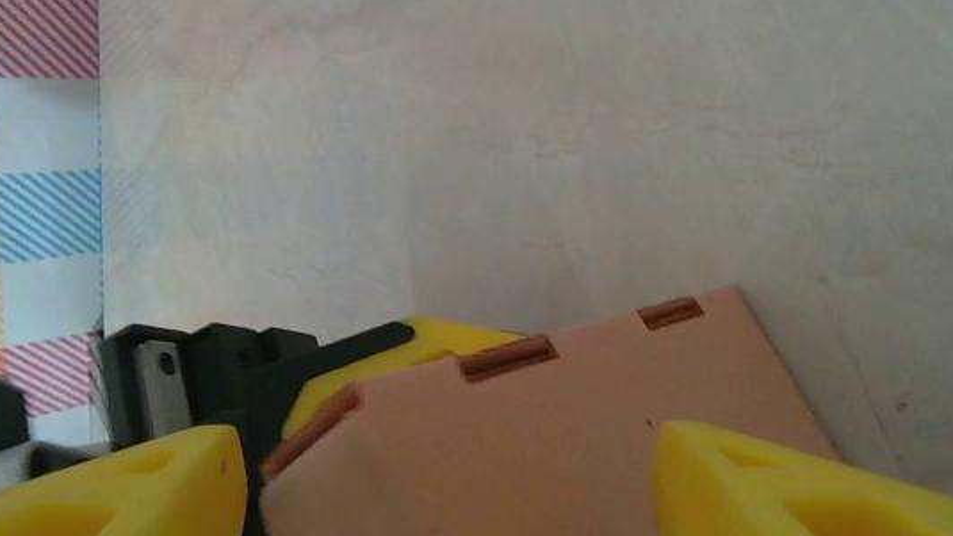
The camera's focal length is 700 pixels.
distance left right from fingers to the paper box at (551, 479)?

1.6 centimeters right

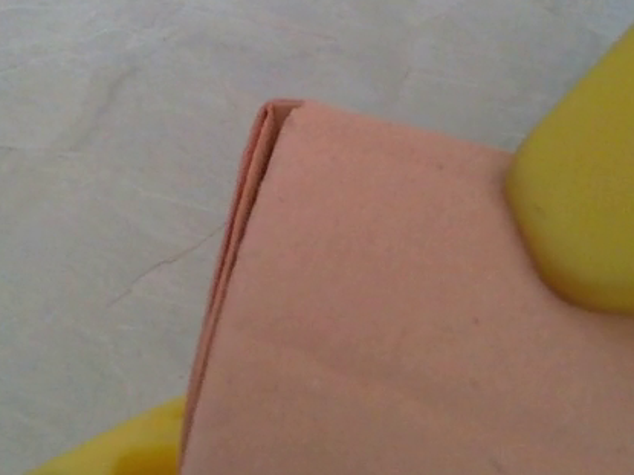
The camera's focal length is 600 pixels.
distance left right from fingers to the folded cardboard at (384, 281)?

1.2 centimeters right

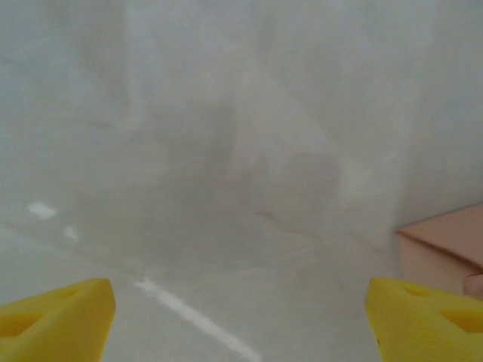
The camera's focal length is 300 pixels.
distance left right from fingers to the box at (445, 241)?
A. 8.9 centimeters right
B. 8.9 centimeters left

A

